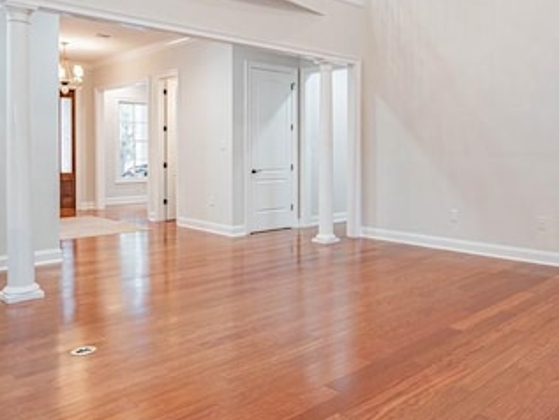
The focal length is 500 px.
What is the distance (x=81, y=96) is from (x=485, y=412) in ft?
33.8

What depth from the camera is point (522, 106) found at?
4880 millimetres

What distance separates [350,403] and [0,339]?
228cm

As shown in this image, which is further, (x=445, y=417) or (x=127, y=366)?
(x=127, y=366)

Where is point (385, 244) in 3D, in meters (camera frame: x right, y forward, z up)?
(1.35, 6.21, -0.41)

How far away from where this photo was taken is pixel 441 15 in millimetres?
5510

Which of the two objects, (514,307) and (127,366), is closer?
(127,366)

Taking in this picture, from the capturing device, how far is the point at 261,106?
7.32 meters

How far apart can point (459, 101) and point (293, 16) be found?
217 cm

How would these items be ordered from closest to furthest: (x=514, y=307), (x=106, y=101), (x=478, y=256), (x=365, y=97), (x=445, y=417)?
(x=445, y=417) < (x=514, y=307) < (x=478, y=256) < (x=365, y=97) < (x=106, y=101)

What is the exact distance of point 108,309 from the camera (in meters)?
3.98

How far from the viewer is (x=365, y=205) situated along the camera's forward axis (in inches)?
264

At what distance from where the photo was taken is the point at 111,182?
10856mm

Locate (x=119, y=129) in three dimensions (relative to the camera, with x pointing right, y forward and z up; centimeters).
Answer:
(-332, 1108, 175)

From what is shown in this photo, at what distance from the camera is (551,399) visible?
2307mm

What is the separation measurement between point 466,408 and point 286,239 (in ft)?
15.3

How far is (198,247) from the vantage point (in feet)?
20.7

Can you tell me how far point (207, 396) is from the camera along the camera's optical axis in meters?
2.57

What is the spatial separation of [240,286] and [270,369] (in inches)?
67.6

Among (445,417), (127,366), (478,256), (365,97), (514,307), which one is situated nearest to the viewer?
(445,417)

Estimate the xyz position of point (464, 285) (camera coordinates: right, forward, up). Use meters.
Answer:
(1.63, 4.28, -0.65)

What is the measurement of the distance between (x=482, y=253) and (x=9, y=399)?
14.7 feet

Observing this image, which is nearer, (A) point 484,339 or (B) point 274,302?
(A) point 484,339
